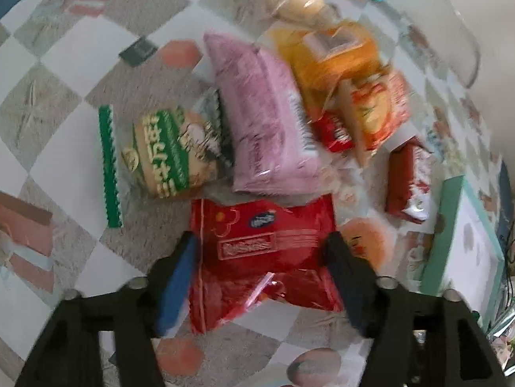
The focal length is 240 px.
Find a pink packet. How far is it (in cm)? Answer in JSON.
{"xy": [273, 138], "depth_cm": 12.2}
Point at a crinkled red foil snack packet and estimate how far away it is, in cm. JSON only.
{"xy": [262, 250], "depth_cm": 10.7}
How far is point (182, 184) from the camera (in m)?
0.119
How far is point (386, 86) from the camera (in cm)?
16.7
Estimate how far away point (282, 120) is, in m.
0.125
